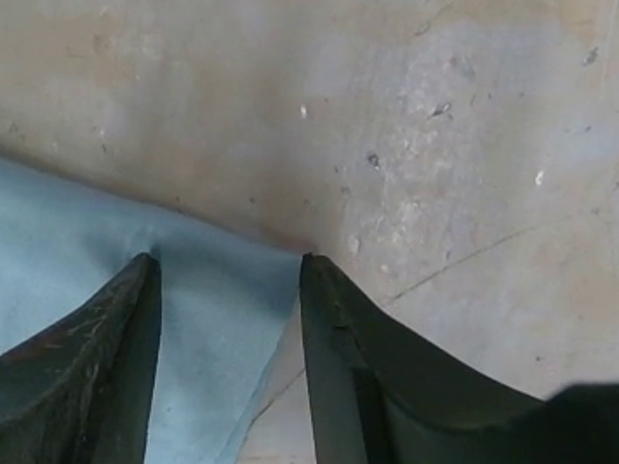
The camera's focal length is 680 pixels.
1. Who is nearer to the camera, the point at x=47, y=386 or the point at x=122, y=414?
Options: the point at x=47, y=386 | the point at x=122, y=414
the point at x=47, y=386
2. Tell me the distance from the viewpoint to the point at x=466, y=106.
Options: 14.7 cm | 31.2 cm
14.7 cm
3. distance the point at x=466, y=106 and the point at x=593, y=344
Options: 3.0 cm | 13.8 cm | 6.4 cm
6.4 cm
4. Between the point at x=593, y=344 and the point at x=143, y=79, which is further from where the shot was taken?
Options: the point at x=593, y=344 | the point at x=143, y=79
the point at x=593, y=344
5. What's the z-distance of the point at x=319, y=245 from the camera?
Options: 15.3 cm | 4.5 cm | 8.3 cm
15.3 cm
